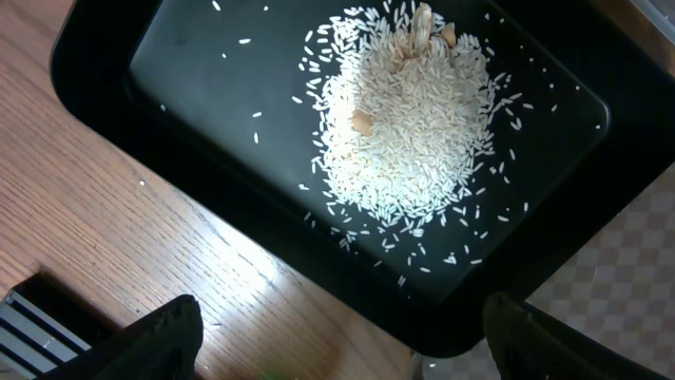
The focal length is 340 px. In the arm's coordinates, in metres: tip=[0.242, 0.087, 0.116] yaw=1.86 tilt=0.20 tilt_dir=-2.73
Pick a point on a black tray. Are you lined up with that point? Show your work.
Black tray: pixel (429, 317)
Going straight down, the gripper lands at: (344, 193)
Offset right in the image ≈ 0.058 m
Offset up in the image ≈ -0.084 m
Image right, in the arm's axes = (cos(yaw), sin(yaw)) = (cos(1.86), sin(1.86)) = (-0.285, 0.958)
Image up, in the arm's axes = (-sin(yaw), cos(yaw)) = (-0.958, -0.285)
Move = offset right × image right + offset up × image up = 0.058 × (-0.285, 0.958) + (-0.084) × (-0.958, -0.285) = (0.064, 0.080) m
New position = tip + move = (0.242, 0.087) + (0.064, 0.080) = (0.306, 0.167) m
Length of the move = √(0.064² + 0.080²) = 0.102 m
Lined up (within 0.02 m)? 0.102 ≥ 0.02, so no
